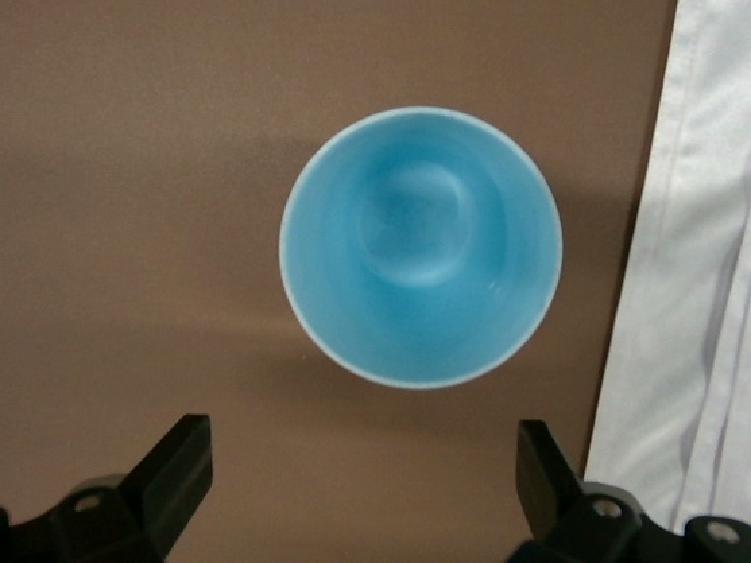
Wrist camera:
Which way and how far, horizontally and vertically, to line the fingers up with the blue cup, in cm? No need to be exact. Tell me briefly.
2 centimeters right and 6 centimeters up, then it's aligned.
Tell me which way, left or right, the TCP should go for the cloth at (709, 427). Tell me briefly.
Should be right.
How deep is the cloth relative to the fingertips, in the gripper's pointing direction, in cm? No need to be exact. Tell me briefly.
6 centimeters or so.
